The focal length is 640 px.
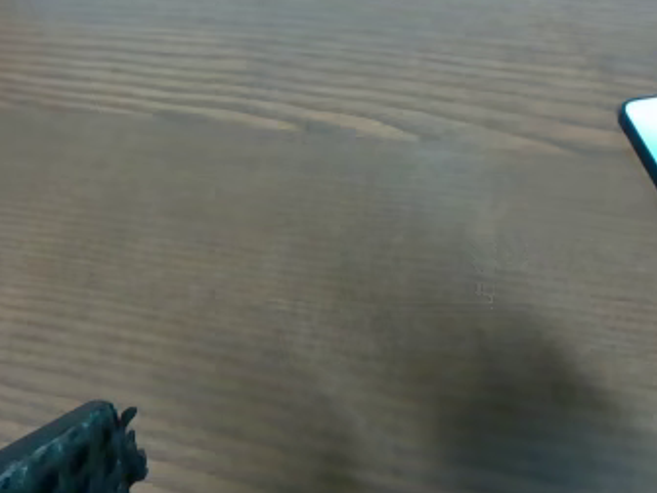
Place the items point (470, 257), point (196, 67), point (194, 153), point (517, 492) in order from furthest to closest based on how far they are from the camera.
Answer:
point (196, 67) → point (194, 153) → point (470, 257) → point (517, 492)

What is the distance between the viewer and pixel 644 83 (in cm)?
31.9

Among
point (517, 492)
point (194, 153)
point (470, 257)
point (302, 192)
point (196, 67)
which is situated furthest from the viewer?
point (196, 67)

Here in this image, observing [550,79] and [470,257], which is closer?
[470,257]

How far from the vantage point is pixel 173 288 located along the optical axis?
0.887 ft

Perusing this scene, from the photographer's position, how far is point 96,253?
28.6 centimetres

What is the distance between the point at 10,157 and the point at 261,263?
0.493ft

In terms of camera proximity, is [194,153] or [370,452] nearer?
[370,452]

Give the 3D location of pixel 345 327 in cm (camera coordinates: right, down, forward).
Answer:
(0.7, 3.1, 24.9)

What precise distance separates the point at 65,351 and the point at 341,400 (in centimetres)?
10.9

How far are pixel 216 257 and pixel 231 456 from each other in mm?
88

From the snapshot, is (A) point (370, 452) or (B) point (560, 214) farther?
(B) point (560, 214)

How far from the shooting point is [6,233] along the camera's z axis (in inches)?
11.80

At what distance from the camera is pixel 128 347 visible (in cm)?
25.5

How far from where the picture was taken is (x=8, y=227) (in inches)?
11.90

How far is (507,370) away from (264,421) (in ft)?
0.290

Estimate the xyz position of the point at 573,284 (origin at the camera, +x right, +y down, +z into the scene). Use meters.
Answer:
(0.099, 0.016, 0.248)

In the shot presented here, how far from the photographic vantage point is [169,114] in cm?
34.1

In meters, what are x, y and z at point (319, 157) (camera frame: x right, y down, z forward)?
(-0.003, -0.043, 0.309)

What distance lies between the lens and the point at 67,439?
89 millimetres

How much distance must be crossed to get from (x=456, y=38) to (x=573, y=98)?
81 mm

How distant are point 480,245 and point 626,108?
0.114 meters

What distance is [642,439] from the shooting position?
0.207m
